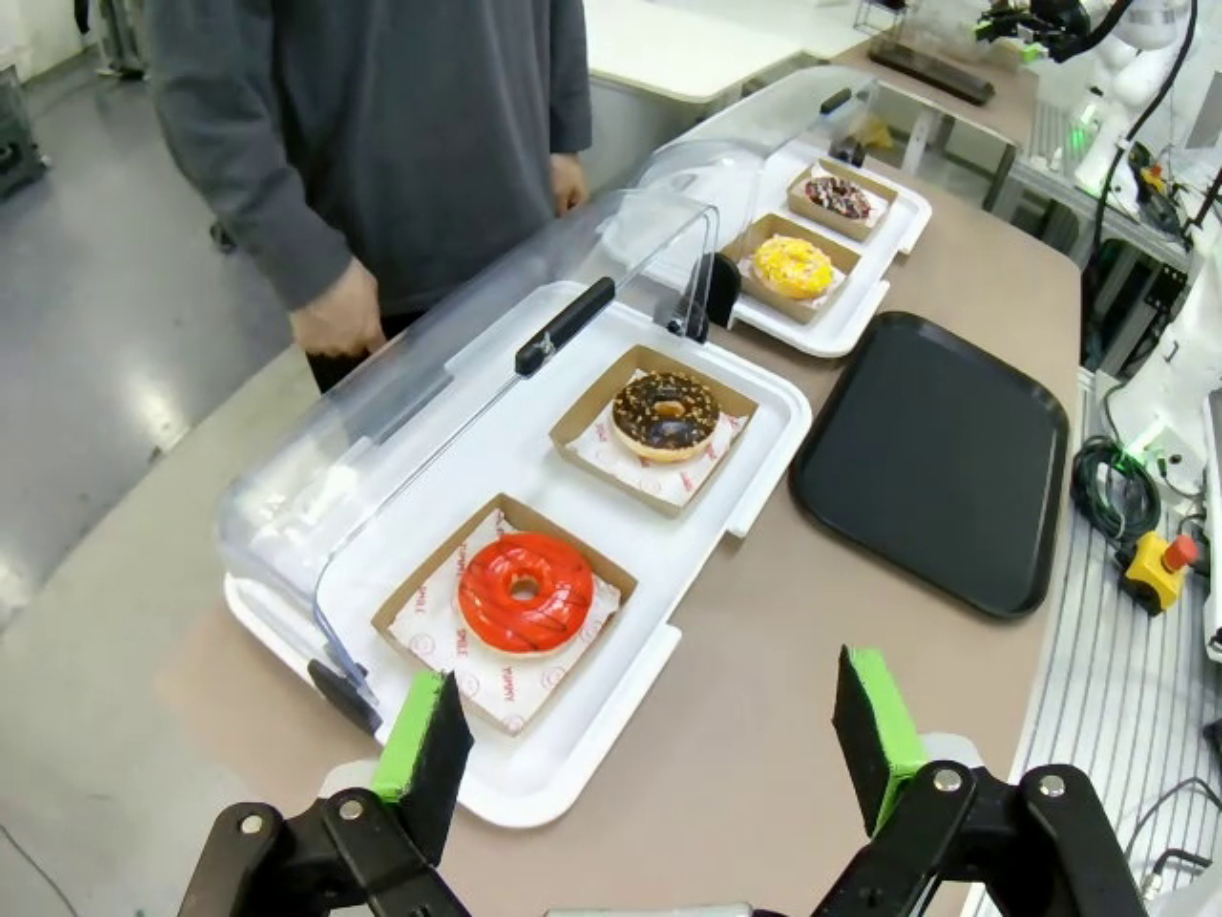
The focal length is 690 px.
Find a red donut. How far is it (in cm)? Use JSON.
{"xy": [527, 587], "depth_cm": 49.6}
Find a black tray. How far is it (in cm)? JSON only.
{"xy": [930, 459], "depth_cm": 62.5}
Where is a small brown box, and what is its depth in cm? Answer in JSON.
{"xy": [638, 358], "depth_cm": 63.8}
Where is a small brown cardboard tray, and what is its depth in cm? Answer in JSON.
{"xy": [850, 228], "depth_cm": 83.2}
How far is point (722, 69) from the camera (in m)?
1.23
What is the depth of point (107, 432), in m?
1.56
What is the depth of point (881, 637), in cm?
50.6
